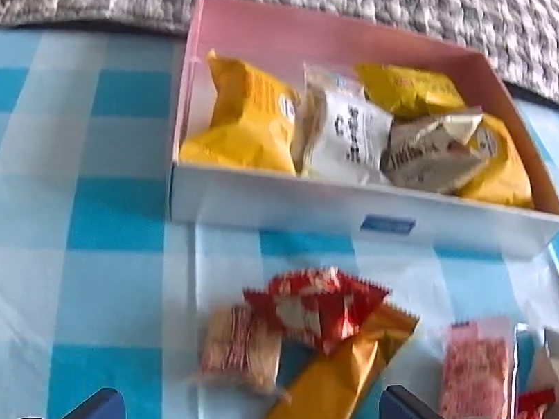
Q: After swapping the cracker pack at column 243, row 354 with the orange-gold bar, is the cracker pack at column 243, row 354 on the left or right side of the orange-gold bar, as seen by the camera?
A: Right.
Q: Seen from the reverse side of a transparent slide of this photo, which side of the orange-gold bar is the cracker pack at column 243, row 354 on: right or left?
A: Right.
